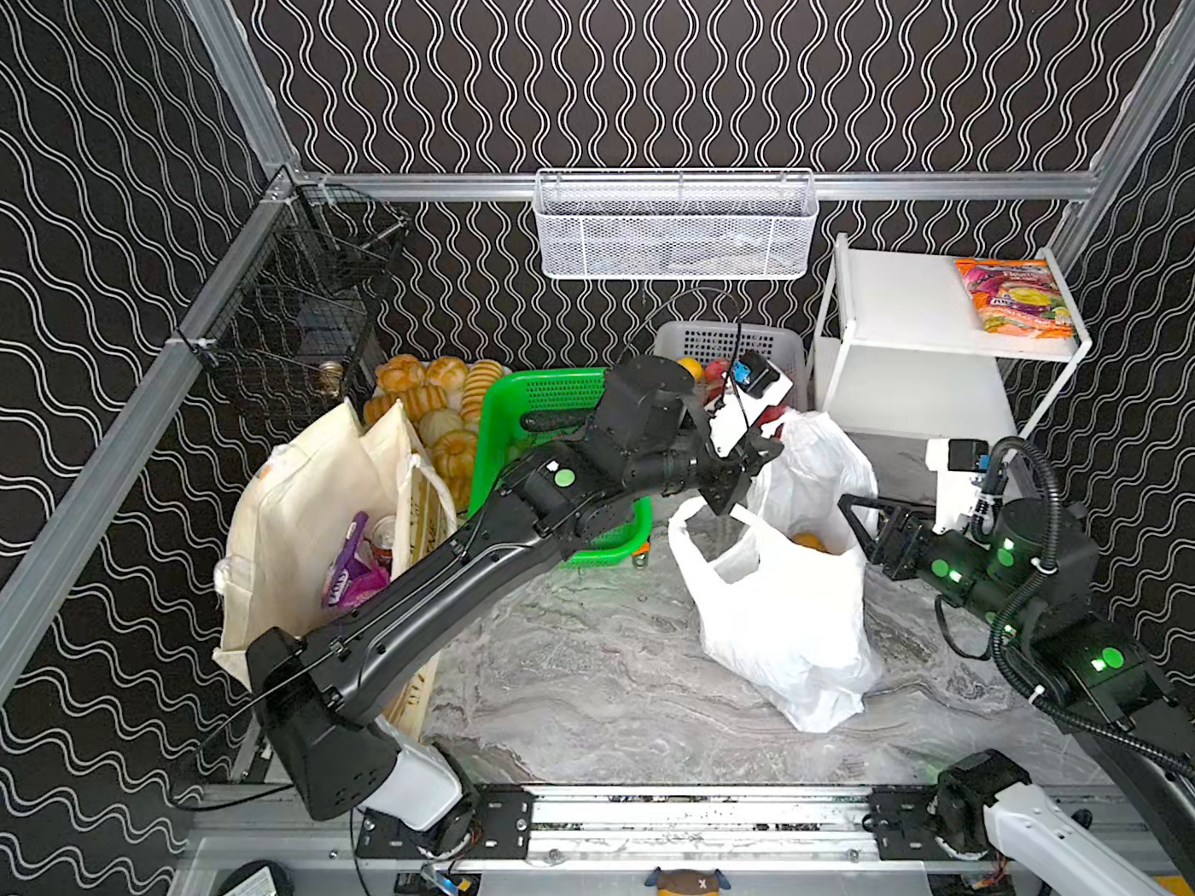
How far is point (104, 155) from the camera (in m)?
0.635
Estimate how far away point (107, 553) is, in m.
0.636
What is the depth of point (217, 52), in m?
0.794
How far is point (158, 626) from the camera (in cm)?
70.2
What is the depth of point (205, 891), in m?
0.720
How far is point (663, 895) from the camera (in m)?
0.699
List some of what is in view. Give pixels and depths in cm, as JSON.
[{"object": "orange candy bag", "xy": [1011, 298], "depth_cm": 81.2}, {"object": "braided bread", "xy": [443, 396], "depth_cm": 116.4}, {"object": "black wire rack", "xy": [292, 322], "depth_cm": 94.1}]
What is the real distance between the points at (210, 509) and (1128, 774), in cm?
96.5
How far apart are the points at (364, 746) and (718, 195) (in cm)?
81.8
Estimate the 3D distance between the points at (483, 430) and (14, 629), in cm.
60.2
